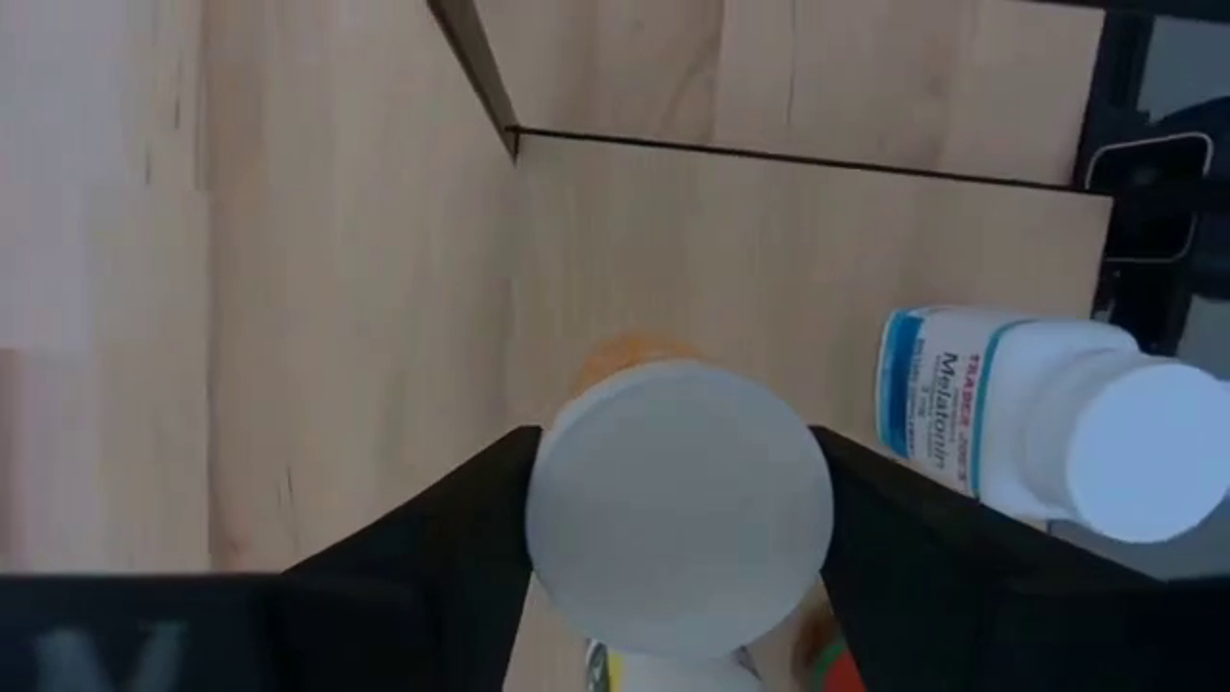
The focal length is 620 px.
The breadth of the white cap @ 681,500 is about 0.043 meters.
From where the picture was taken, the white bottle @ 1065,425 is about 0.131 meters away.
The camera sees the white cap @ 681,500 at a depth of 0.087 meters.
